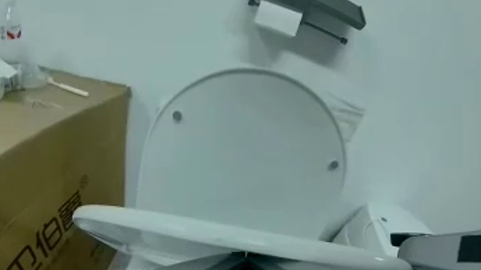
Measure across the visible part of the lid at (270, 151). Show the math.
Real size ≈ 33.5 cm
Opposite edges: (151, 130), (345, 165)
Apparent size = √((345 − 151)² + (165 − 130)²) = 197 px
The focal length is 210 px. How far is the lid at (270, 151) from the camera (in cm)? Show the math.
Depth = focal length × real size / apparent size = 210 × 33.5 / 197 = 35.7 cm
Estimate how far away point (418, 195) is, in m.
0.777
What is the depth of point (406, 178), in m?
0.735
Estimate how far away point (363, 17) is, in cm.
44.8
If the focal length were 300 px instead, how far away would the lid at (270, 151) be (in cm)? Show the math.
Depth = focal length × real size / apparent size = 300 × 33.5 / 197 = 51.0 cm
